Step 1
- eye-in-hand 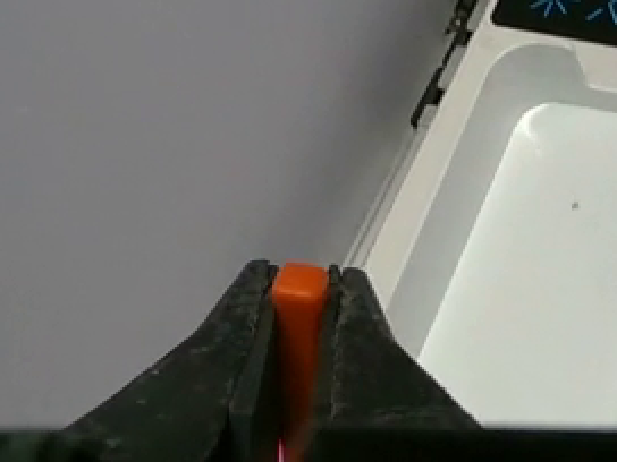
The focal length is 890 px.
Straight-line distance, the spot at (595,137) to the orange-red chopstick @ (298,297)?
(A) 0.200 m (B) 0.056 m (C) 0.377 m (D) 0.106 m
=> A
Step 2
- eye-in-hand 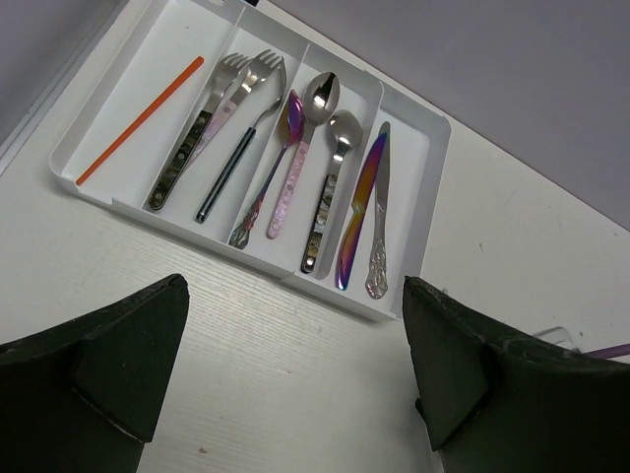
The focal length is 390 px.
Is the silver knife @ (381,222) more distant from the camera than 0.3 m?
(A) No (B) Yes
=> B
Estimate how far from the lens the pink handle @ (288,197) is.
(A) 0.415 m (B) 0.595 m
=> A
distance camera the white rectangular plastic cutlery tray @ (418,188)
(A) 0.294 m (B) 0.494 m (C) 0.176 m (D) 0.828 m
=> B
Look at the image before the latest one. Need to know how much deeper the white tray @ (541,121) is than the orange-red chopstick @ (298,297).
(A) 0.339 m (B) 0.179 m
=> B
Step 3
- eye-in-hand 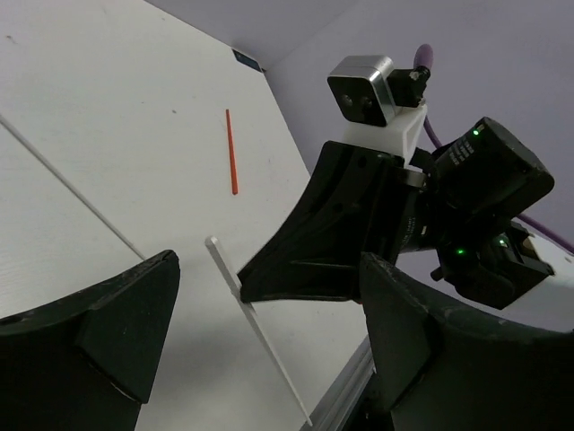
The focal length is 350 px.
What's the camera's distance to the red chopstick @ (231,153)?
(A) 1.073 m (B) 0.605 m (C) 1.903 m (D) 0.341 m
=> B
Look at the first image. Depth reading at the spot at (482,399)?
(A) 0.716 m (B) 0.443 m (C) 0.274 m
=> C
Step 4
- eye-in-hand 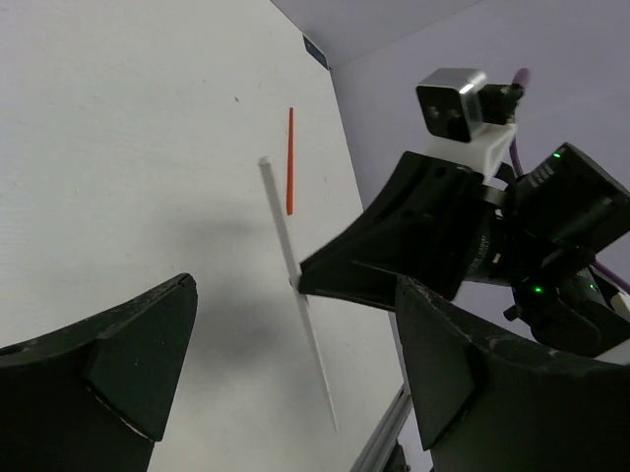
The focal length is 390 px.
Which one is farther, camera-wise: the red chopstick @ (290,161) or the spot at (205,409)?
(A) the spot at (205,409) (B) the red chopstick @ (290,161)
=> B
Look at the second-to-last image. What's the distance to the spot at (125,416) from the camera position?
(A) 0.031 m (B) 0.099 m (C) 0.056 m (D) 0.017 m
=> B
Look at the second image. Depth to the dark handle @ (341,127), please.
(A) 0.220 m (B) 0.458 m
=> B
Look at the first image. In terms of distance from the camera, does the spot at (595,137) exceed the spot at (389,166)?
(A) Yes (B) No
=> B
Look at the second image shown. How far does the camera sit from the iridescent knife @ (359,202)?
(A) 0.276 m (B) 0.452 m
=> B
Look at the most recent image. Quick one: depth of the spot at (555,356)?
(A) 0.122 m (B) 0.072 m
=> B
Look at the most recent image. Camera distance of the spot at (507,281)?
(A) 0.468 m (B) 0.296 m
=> B
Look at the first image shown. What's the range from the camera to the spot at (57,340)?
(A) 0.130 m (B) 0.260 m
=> B
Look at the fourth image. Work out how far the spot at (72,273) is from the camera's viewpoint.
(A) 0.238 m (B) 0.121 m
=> A
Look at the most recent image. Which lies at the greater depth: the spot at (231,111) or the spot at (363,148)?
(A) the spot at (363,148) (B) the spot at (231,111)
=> A
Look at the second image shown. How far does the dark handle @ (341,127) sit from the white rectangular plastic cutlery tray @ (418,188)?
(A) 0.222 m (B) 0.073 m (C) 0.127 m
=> C
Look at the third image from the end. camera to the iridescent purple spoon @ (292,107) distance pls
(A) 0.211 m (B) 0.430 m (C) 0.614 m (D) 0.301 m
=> B
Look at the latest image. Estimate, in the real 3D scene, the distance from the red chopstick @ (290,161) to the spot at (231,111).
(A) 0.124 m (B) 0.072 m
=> A
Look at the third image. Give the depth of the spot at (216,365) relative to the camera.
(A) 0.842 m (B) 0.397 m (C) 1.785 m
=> B
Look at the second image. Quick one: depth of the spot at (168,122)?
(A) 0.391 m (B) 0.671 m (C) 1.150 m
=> A
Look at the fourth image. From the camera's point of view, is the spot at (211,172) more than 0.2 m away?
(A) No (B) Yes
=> B
